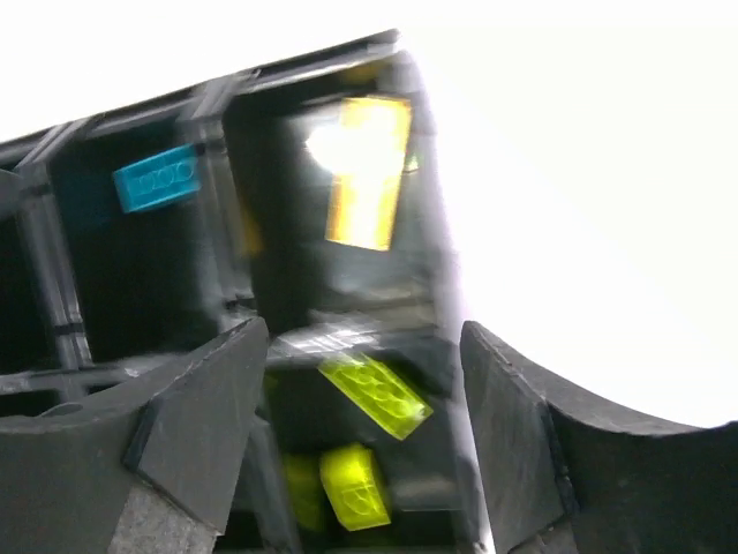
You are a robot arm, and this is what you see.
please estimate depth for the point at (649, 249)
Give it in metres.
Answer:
The point at (649, 249) sits about 0.285 m away.
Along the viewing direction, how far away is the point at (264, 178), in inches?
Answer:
I'd say 11.9 in.
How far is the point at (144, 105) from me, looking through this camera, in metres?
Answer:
0.304 m or so.
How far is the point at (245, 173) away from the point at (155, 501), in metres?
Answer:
Around 0.227 m, point to point.
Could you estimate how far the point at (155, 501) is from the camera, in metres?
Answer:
It's 0.079 m away.
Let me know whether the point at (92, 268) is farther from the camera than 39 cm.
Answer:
no
